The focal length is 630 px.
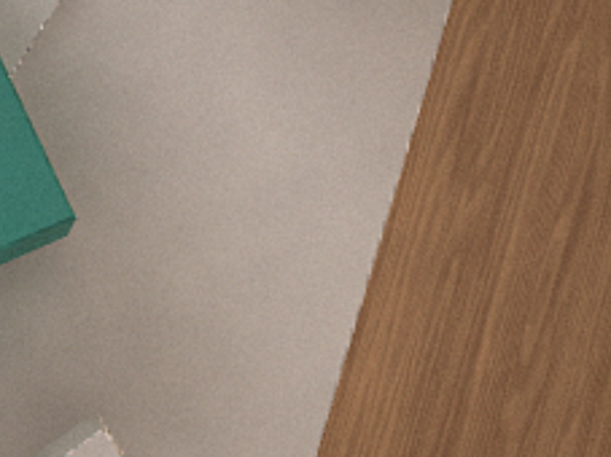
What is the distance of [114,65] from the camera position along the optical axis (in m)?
0.170

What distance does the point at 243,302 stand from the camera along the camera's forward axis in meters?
0.179

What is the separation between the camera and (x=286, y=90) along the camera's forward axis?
19.0cm

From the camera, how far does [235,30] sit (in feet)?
0.609

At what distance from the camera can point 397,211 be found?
1188mm

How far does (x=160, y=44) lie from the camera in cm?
17.6

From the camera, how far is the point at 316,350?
18.6 cm
